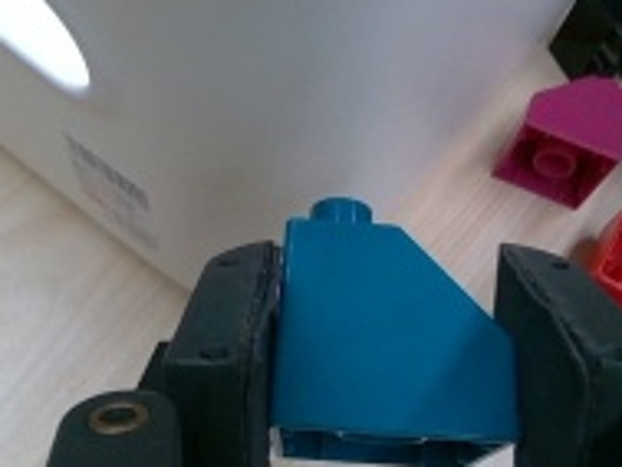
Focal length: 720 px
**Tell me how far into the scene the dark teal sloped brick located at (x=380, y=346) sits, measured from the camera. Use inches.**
3.8 in

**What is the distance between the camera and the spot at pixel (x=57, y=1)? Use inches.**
4.5 in

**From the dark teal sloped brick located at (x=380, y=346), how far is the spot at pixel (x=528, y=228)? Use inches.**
6.2 in

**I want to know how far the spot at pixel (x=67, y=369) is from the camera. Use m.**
0.202 m

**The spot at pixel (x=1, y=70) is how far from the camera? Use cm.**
16.0 cm

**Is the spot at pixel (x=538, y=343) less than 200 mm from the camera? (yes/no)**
yes

